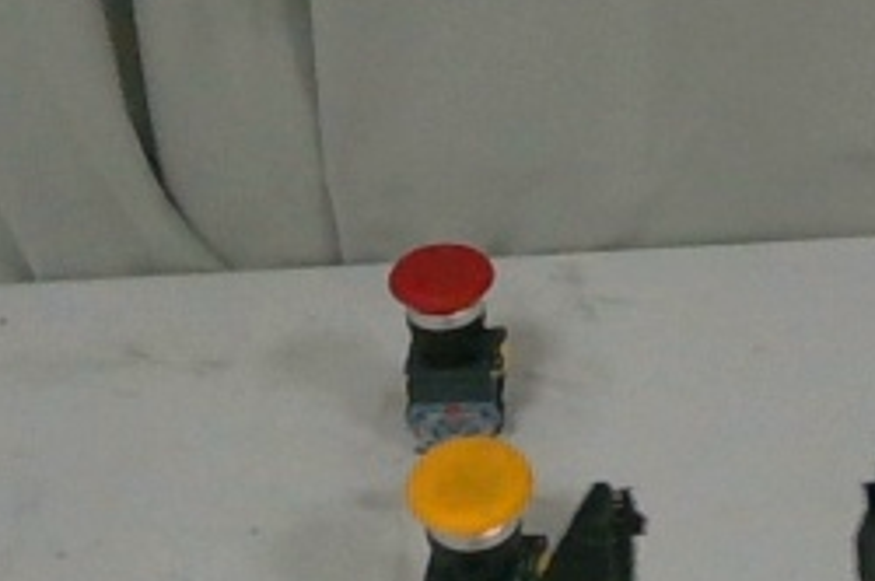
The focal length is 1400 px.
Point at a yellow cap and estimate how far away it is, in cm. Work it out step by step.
Pixel: (467, 488)
Edge pixels: (407, 491), (530, 491)
Apparent size = 530 - 407 = 123 px
Physical size ≈ 3.6 cm
Distance from the camera = focal length · physical size / apparent size = 1400 · 3.6 / 123 = 41.0 cm
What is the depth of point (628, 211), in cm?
62.3
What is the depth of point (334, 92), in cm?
57.0
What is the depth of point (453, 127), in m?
0.588
